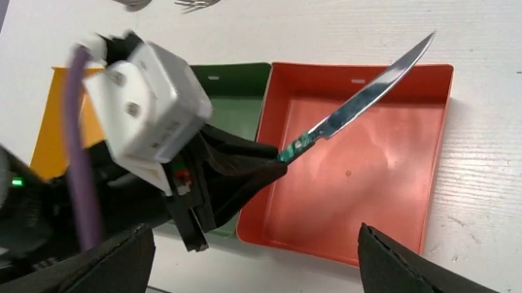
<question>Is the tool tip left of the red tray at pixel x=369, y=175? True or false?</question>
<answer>true</answer>
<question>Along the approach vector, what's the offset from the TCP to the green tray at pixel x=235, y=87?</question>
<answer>The green tray at pixel x=235, y=87 is 32.6 cm ahead.</answer>
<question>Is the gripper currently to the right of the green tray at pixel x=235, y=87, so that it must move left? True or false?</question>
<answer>true</answer>
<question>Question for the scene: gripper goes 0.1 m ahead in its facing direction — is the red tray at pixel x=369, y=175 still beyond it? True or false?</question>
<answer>true</answer>
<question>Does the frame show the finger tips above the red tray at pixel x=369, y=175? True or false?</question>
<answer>False.</answer>
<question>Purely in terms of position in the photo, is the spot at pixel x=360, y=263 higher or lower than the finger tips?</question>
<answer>In the photo, the spot at pixel x=360, y=263 appears lower than the finger tips.</answer>
